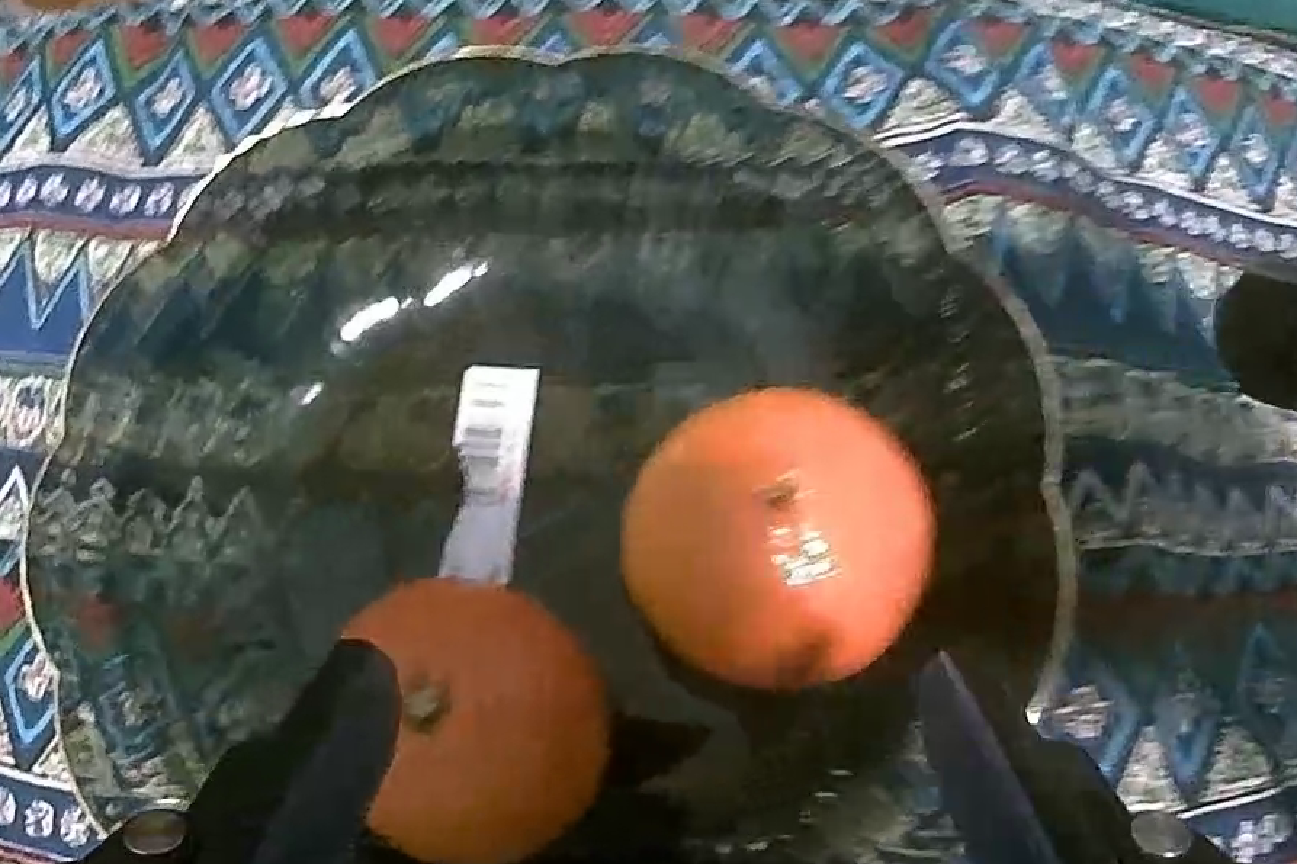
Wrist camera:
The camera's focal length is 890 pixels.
Is the orange at (776, 530) narrower than a width of 40 millimeters? Write 1 for yes and 0 for no. Answer: 0
To reach the dark patterned plate at (631, 228) in this image, which way should the orange at (776, 530) go vertically? Answer: Up.
